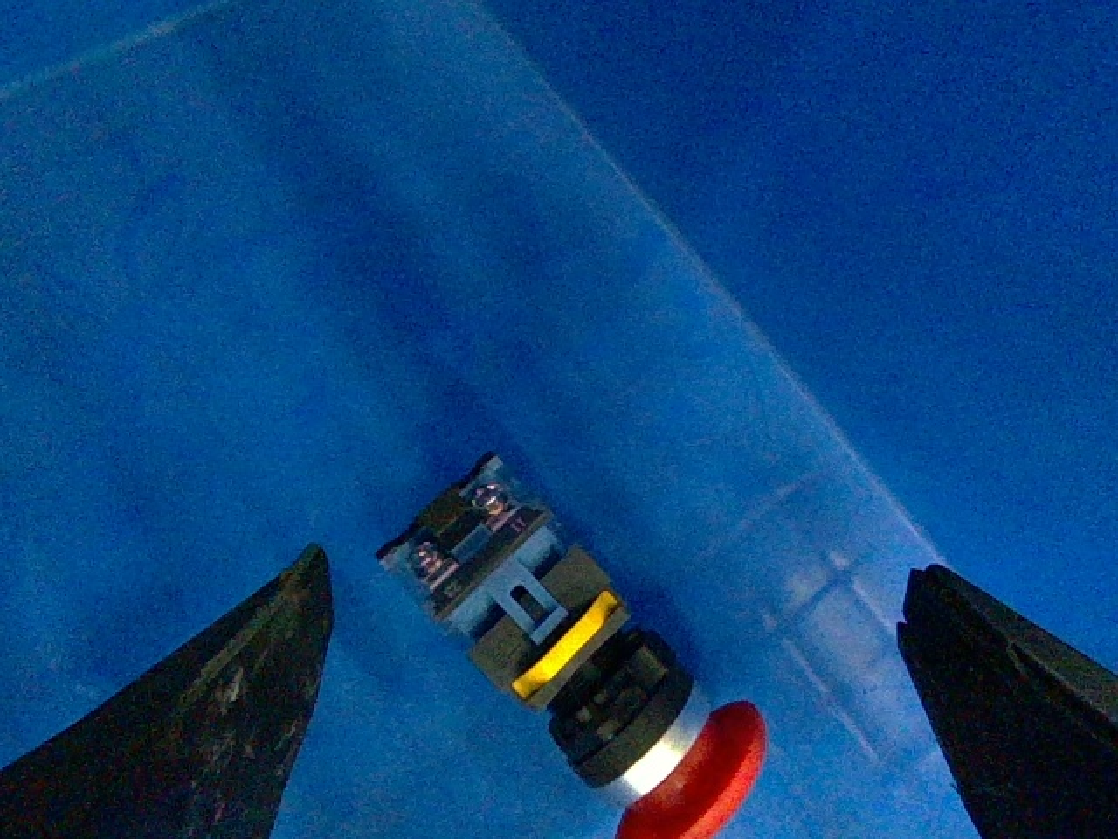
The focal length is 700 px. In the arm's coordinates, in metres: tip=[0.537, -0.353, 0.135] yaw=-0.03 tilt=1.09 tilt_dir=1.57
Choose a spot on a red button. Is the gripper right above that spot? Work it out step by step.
Red button: pixel (577, 672)
Going straight down, the gripper lands at: (607, 668)
Error right in the picture ~ -0.006 m
Error up in the picture ~ -0.001 m
Picture right, in the arm's axes = (cos(yaw), sin(yaw)) = (cos(-0.03), sin(-0.03)) = (1.000, -0.030)
Picture up, in the arm's axes = (-sin(yaw), cos(yaw)) = (0.030, 1.000)
Move = error right * picture right + error up * picture up = -0.006 * (1.000, -0.030) + (-0.001) * (0.030, 1.000) = (-0.006, -0.001) m
New position = tip + move = (0.537, -0.353) + (-0.006, -0.001) = (0.531, -0.354) m
Distance to move = sqrt((-0.006)**2 + (-0.001)**2) = 0.006 m
Lined up (within 0.02 m)? 0.006 < 0.02, so yes
